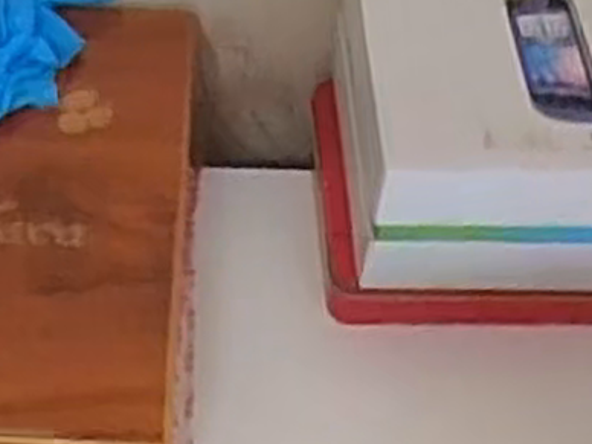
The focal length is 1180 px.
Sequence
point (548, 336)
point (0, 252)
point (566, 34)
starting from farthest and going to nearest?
1. point (548, 336)
2. point (566, 34)
3. point (0, 252)

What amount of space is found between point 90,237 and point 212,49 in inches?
5.88

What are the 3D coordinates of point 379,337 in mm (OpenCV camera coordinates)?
(35, 49, 508)

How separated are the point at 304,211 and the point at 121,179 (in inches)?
4.14

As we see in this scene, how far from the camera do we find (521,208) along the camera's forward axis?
1.429 ft

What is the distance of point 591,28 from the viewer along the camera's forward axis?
0.474 m

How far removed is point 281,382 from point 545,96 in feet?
0.503

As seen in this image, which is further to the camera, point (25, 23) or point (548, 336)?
point (548, 336)

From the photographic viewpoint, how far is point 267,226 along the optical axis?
0.519 meters

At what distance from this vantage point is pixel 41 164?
454 millimetres

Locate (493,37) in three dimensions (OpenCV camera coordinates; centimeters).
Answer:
(7.6, -7.2, 46.5)

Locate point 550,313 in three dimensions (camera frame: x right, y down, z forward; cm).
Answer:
(10.5, 3.8, 50.4)

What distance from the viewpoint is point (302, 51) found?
1.804 ft

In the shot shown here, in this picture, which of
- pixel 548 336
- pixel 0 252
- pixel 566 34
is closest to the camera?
pixel 0 252

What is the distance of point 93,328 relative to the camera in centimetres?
40.9

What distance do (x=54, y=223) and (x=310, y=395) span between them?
0.129 m

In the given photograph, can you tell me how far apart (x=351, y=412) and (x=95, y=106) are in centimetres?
16.3

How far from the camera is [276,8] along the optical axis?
53.2 centimetres

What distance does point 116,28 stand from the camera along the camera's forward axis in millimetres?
503

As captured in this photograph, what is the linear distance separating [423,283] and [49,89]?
16.8 centimetres

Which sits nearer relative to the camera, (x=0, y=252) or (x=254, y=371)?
(x=0, y=252)

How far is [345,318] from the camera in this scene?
1.649 feet
